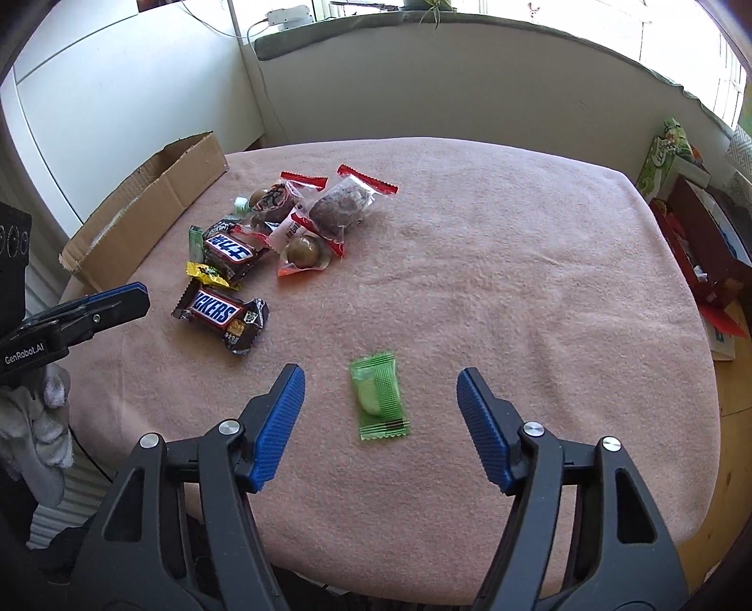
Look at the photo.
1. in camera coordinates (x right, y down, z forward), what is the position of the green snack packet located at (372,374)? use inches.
(-0.1, 1.6, 5.9)
